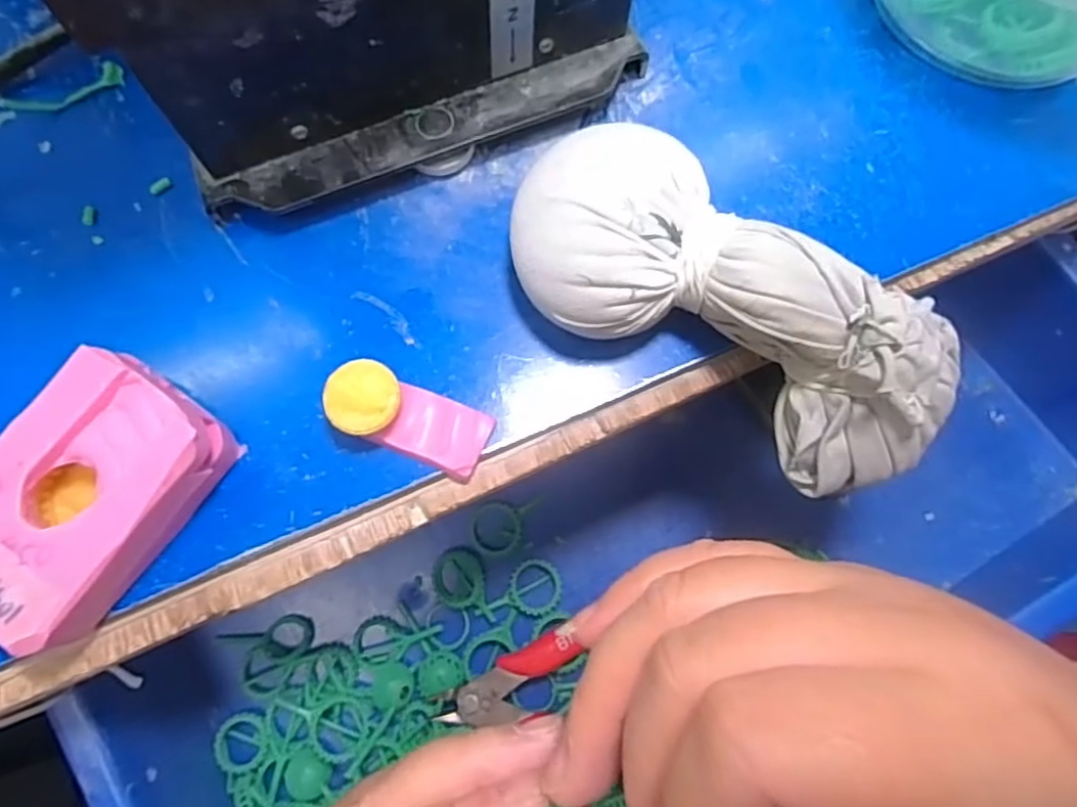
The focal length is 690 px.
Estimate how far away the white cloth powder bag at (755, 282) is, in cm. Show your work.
Opposite edges: (530, 168), (932, 442)
Real size ≈ 14.3 cm
Apparent size = √((932 - 530)² + (442 - 168)²) = 486 px
Distance from the camera = focal length · real size / apparent size = 690 · 14.3 / 486 = 20.3 cm
